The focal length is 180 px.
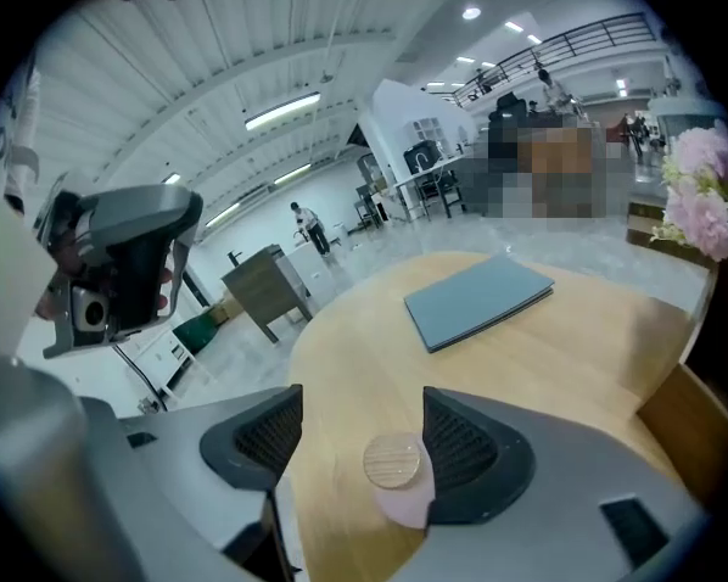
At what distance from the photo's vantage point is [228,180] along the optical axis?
132.91 inches

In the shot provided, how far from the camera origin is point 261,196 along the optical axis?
14.425ft

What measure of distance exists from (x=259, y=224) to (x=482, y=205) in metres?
5.10

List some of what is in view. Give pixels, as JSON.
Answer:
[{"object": "small lidded container", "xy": [393, 463]}]

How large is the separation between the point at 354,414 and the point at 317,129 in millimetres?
5053

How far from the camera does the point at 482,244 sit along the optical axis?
1430 millimetres

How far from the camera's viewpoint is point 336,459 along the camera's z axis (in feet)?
0.53

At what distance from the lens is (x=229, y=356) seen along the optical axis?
1.91 metres

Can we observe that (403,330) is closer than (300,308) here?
Yes

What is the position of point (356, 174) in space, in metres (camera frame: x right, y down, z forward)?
(-0.211, -3.391, 4.869)

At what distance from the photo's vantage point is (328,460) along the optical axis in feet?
0.53

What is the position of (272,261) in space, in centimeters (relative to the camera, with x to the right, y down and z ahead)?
(-72.6, -24.1, 135.1)

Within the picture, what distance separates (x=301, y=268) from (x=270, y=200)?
3.12m

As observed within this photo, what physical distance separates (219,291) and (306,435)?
595.9 cm

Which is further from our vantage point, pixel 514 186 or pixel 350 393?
pixel 514 186

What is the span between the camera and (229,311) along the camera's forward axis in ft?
11.81

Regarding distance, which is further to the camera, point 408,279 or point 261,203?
point 261,203

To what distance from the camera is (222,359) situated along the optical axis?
6.334ft
